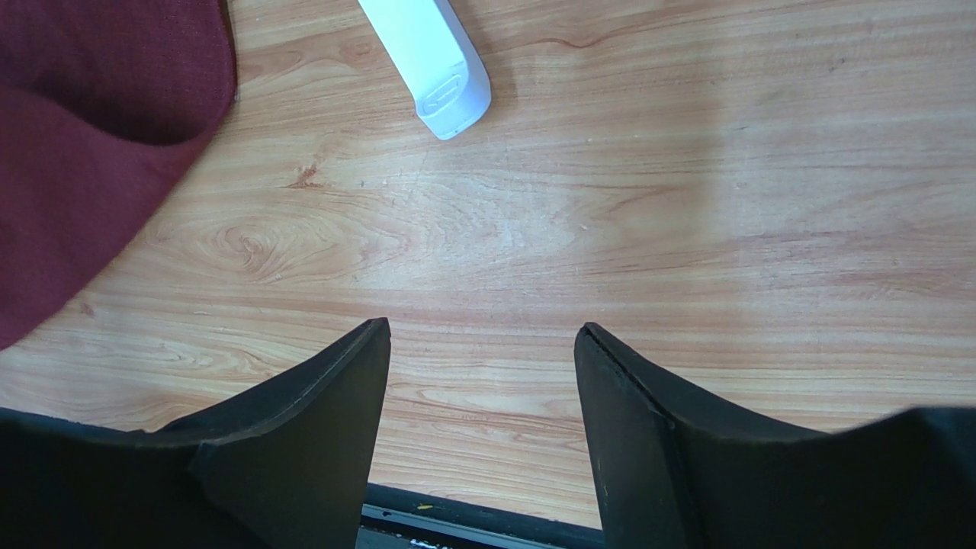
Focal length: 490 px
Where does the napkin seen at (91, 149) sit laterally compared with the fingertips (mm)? left by 262 millimetres
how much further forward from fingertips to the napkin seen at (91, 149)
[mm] 190 millimetres
